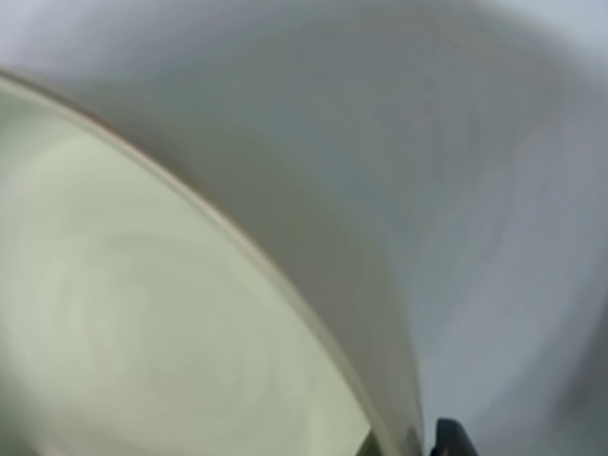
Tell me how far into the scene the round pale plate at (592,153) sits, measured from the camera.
Roughly 12.5 centimetres.
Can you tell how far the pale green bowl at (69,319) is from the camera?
Roughly 12.7 centimetres.
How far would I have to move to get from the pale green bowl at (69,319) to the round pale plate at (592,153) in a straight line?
Roughly 10.1 centimetres.
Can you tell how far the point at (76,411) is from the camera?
Roughly 13.1 centimetres.
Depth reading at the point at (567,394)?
Roughly 13.3 centimetres.
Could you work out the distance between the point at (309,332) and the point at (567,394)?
Roughly 5.7 centimetres.
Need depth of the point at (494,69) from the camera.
Roughly 12.4 centimetres.
